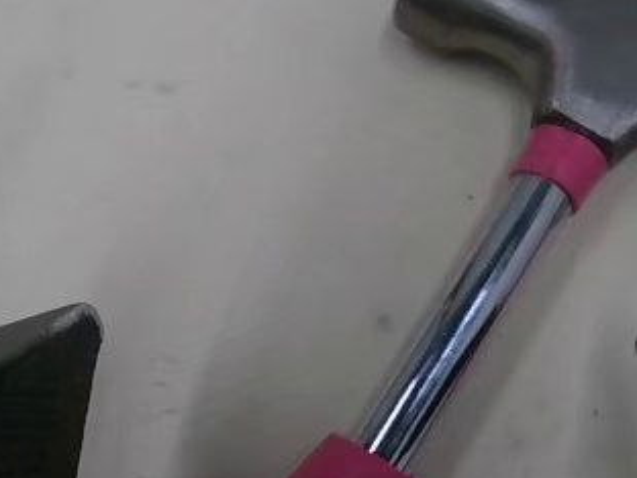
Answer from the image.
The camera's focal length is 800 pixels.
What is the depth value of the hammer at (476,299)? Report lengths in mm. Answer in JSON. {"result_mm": 111}
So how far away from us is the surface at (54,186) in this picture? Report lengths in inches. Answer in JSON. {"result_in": 5.1}
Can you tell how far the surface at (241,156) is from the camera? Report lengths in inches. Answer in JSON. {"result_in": 5.1}
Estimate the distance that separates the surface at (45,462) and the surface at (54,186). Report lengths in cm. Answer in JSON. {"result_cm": 6.1}
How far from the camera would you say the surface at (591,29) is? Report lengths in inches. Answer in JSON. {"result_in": 4.6}
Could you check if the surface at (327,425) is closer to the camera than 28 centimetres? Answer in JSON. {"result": true}
